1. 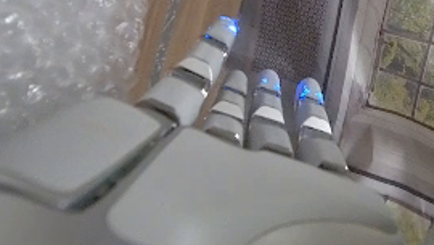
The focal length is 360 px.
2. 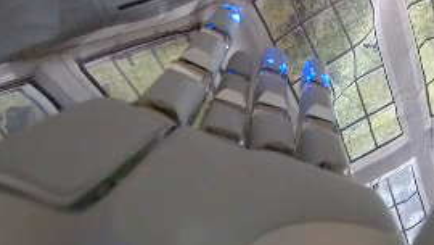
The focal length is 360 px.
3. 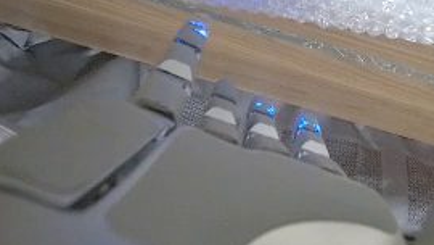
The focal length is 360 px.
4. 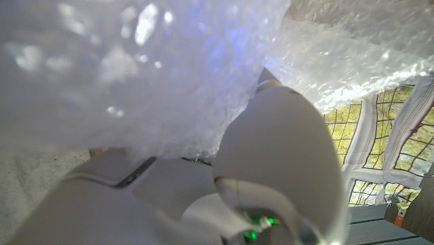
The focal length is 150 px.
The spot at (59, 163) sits 48.2 cm from the camera.
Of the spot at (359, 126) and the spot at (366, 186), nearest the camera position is the spot at (359, 126).
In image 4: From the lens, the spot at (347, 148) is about 66.0 cm away.
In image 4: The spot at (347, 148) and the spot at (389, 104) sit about 27.6 cm from each other.
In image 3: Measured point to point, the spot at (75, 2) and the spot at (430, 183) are 52.6 cm apart.
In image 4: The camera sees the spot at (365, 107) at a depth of 61.6 cm.
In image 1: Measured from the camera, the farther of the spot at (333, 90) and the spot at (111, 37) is the spot at (333, 90).
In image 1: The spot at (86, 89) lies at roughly 15.6 cm from the camera.
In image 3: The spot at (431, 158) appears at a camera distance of 53.2 cm.
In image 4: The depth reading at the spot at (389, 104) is 68.0 cm.
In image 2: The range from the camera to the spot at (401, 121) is 58.9 cm.
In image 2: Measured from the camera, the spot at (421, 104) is 57.6 cm away.
